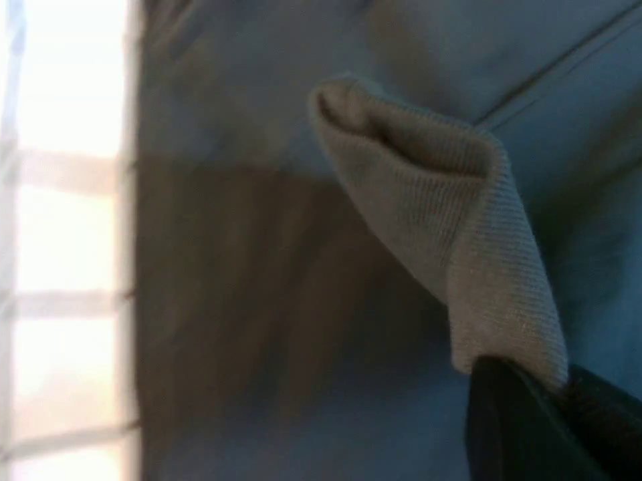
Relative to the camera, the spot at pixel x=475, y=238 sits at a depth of 4 in.
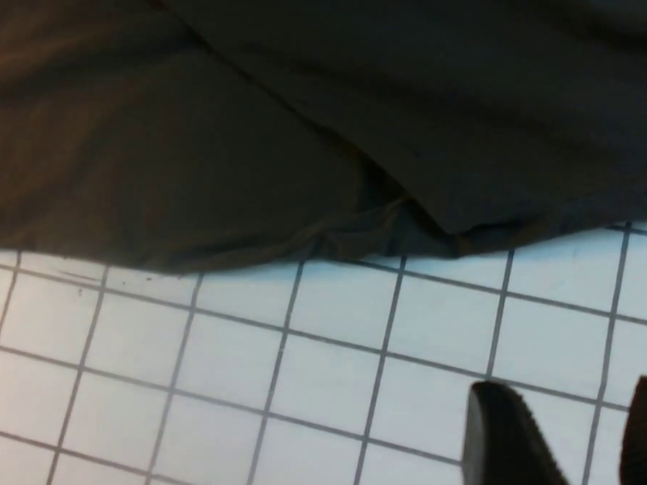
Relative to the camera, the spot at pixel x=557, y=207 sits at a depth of 12 in.
